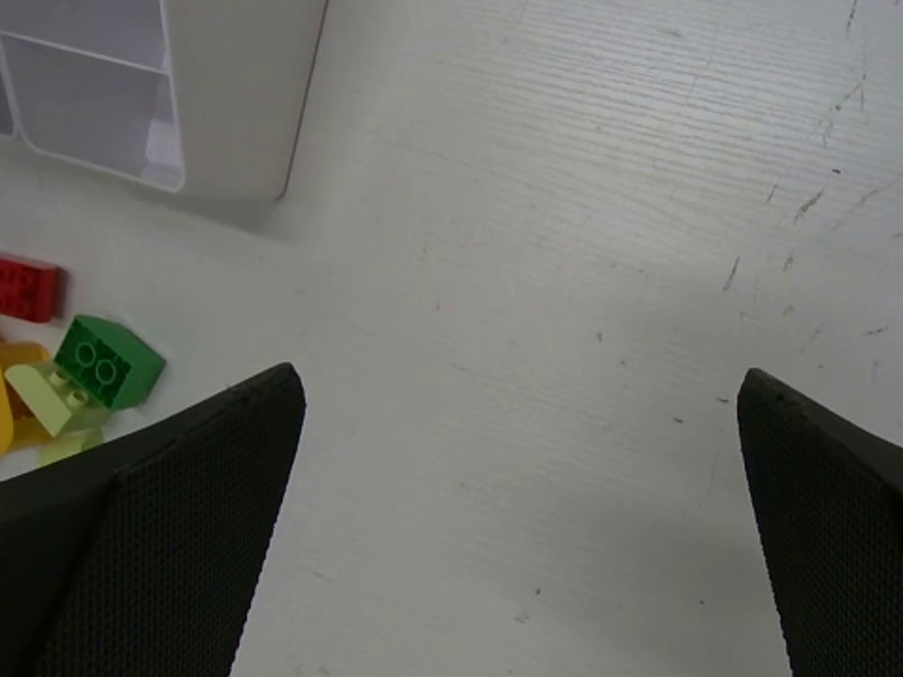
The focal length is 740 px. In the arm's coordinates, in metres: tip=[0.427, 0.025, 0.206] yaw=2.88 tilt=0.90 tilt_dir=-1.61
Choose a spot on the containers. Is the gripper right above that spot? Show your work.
Containers: pixel (229, 29)
Going straight down, the gripper lands at: (649, 334)
Offset right in the image ≈ -0.170 m
Offset up in the image ≈ 0.128 m
Image right, in the arm's axes = (cos(yaw), sin(yaw)) = (cos(2.88), sin(2.88)) = (-0.966, 0.259)
Image up, in the arm's axes = (-sin(yaw), cos(yaw)) = (-0.259, -0.966)
Move = offset right × image right + offset up × image up = -0.170 × (-0.966, 0.259) + 0.128 × (-0.259, -0.966) = (0.131, -0.168) m
Target = tip + move = (0.427, 0.025) + (0.131, -0.168) = (0.558, -0.143) m
Distance to move = √(0.131² + (-0.168)²) = 0.213 m
Lined up (within 0.02 m)? 0.213 ≥ 0.02, so no
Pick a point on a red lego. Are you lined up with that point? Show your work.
Red lego: pixel (6, 283)
Going straight down, the gripper lands at: (649, 334)
Offset right in the image ≈ -0.358 m
Offset up in the image ≈ 0.020 m
Image right, in the arm's axes = (cos(yaw), sin(yaw)) = (cos(2.88), sin(2.88)) = (-0.966, 0.259)
Image up, in the arm's axes = (-sin(yaw), cos(yaw)) = (-0.259, -0.966)
Move = offset right × image right + offset up × image up = -0.358 × (-0.966, 0.259) + 0.020 × (-0.259, -0.966) = (0.341, -0.112) m
Target = tip + move = (0.427, 0.025) + (0.341, -0.112) = (0.768, -0.087) m
Distance to move = √(0.341² + (-0.112)²) = 0.359 m
Lined up (within 0.02 m)? 0.359 ≥ 0.02, so no
